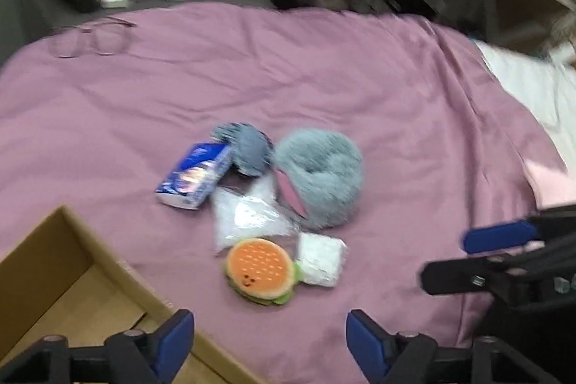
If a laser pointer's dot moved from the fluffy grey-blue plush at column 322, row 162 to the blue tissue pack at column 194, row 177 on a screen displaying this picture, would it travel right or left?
Left

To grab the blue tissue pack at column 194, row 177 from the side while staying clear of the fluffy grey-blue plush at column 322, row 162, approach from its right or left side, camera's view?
Left

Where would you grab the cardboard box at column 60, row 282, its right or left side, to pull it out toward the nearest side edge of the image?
Left

